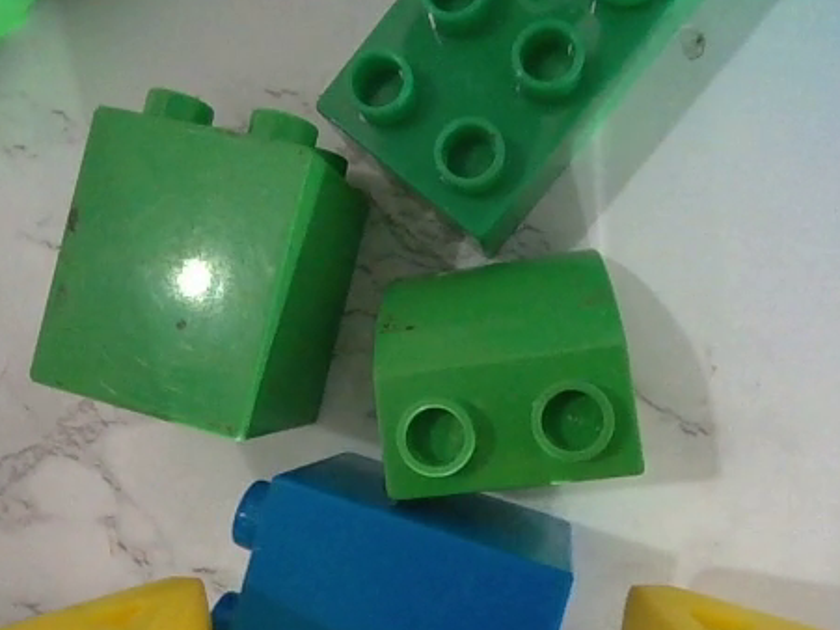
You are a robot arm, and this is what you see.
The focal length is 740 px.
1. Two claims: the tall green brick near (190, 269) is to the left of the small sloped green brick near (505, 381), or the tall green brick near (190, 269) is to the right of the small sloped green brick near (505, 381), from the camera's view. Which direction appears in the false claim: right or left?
Right.
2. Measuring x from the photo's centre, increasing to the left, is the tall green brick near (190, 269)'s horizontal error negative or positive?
Positive.
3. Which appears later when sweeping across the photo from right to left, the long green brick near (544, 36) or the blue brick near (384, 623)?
The blue brick.
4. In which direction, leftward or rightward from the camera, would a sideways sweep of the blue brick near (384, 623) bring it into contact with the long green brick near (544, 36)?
Rightward.
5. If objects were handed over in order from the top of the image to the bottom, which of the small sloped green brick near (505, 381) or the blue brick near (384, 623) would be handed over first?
The small sloped green brick.
